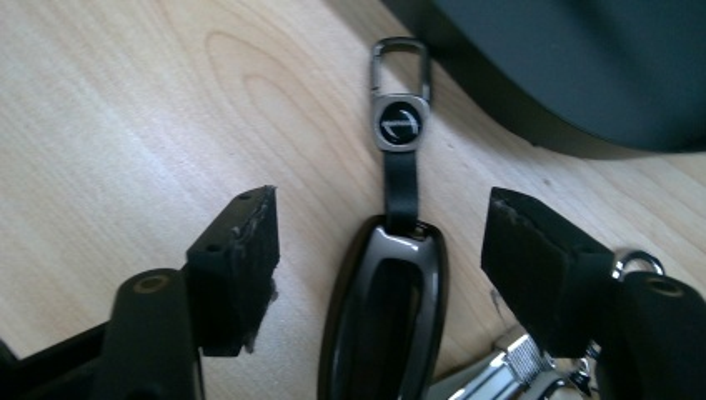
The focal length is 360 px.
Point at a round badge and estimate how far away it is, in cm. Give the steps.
Pixel: (400, 120)
Edges: (385, 139), (416, 108)
Apparent size = √((416 − 385)² + (139 − 108)²) = 44 px
Real size ≈ 1.5 cm
Depth = focal length × real size / apparent size = 360 × 1.5 / 44 = 12.3 cm
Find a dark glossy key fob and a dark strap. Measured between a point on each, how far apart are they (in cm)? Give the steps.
Dark glossy key fob: at (388, 300), depth ≈ 12.7 cm
Dark strap: at (400, 162), depth ≈ 13.0 cm
Offset across the image ≈ 4.9 cm
Depth offset = 13.0 − 12.7 = 0.3 cm
Distance = √(offset across the image² + depth offset²) = √(4.9² + 0.3²) = 4.9 cm
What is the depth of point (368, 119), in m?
0.137
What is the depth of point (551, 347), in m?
0.069
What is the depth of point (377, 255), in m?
0.126
